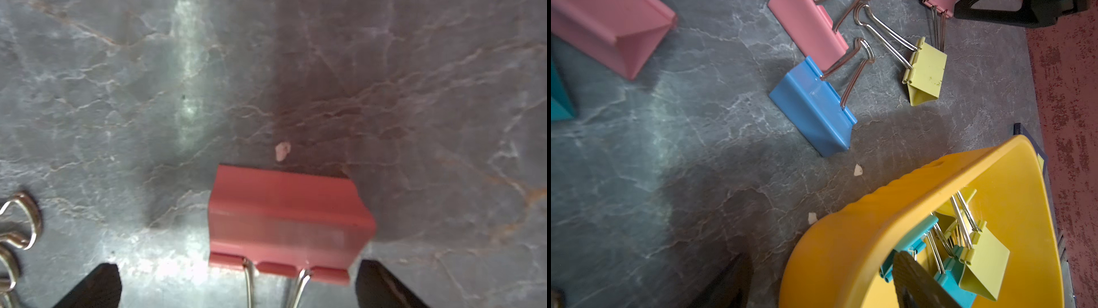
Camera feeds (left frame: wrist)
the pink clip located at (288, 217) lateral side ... Right
